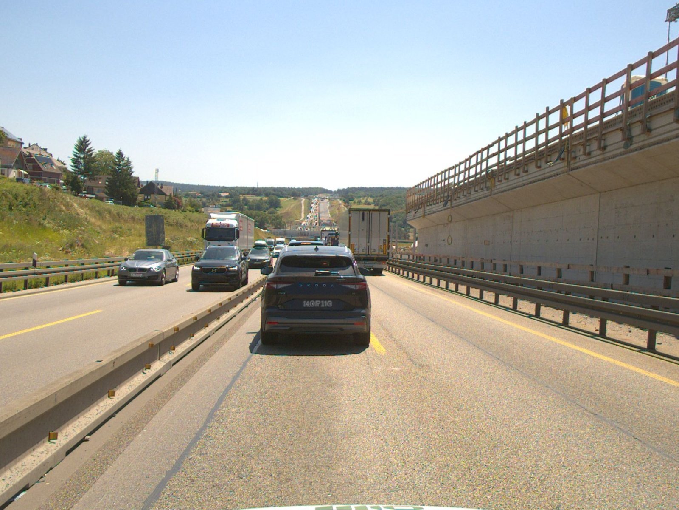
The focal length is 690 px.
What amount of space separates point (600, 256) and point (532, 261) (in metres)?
2.70

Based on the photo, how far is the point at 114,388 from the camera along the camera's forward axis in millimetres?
6454

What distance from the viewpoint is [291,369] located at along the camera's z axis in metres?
8.98

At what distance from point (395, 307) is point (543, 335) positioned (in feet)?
20.8

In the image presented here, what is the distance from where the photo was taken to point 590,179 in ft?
73.6

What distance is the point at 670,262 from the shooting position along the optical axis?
18.6 m

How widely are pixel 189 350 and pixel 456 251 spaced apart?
37.3 m

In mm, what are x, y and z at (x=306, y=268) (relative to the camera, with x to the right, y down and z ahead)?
(-512, 201, 10455)

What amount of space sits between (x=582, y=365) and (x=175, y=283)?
23.1 metres

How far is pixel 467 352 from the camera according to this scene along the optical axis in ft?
35.5

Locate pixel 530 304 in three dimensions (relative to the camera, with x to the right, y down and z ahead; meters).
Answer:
(5.77, 1.43, 20.77)

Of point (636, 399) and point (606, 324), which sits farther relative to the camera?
point (606, 324)

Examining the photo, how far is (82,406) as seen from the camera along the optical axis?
5.53 metres

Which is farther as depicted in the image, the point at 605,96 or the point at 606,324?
the point at 605,96

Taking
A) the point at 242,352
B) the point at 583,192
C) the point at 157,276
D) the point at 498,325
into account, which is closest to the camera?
the point at 242,352

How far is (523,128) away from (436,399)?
22.5m

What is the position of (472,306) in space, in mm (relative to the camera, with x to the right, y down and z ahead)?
(3852, 1422, 19903)

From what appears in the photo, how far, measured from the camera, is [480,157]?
113ft

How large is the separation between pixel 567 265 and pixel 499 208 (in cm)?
1317

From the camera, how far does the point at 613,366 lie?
9.70 m

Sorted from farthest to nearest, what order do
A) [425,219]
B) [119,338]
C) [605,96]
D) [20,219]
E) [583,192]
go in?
[20,219] > [425,219] > [583,192] > [605,96] > [119,338]

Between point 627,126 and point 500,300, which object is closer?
point 627,126

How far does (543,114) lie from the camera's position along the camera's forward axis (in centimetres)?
2539
